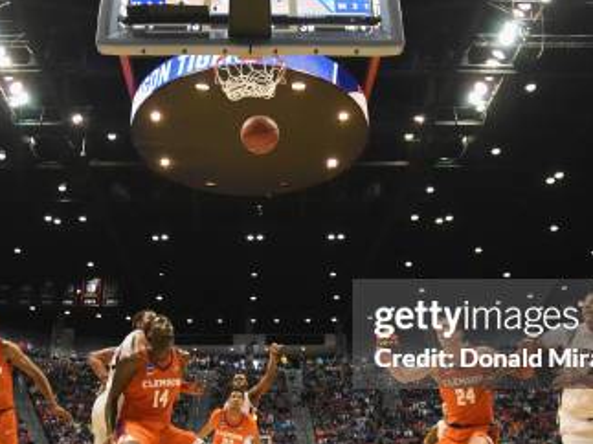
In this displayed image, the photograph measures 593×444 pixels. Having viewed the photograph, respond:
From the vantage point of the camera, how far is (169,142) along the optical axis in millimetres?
12247

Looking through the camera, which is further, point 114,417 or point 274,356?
point 274,356

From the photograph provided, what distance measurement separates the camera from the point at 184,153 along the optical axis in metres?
12.7

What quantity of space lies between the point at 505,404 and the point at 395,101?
17510 millimetres

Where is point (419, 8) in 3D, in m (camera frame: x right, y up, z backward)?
(1.90, 3.32, -11.99)

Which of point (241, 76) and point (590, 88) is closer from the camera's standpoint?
point (241, 76)

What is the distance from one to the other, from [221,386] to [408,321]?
8.35 meters

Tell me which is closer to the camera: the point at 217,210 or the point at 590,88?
the point at 590,88

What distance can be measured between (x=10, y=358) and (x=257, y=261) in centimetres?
2031

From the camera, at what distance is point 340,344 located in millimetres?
37609

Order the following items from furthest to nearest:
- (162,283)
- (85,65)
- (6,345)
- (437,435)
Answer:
(162,283) → (85,65) → (437,435) → (6,345)

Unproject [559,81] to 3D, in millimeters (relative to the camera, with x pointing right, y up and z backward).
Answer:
(4657, 2505, -13916)

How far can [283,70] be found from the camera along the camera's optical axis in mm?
8986

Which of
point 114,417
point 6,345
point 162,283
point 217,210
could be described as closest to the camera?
point 114,417

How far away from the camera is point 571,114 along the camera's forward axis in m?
15.3

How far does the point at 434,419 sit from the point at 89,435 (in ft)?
43.4

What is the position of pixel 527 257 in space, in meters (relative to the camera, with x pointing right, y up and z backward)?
(7.56, -1.17, -25.70)

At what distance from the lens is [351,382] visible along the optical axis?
33.2 meters

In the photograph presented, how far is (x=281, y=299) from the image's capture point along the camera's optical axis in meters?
32.4

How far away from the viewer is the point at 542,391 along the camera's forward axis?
94.2ft

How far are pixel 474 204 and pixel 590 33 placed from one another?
820cm

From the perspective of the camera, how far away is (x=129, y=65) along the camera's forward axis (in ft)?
37.1

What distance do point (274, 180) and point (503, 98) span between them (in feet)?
14.9
